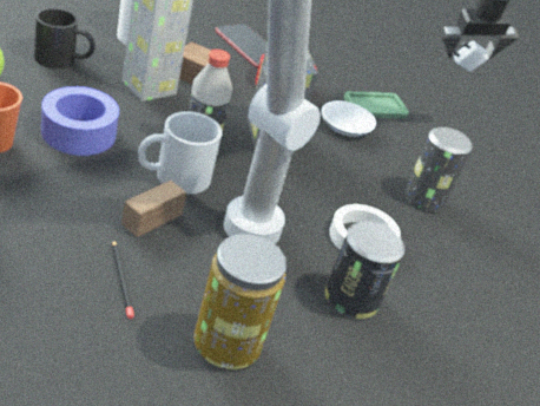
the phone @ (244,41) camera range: 154.0 centimeters
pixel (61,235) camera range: 101.7 centimeters
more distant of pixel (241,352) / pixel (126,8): pixel (126,8)
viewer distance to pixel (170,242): 105.4 centimeters
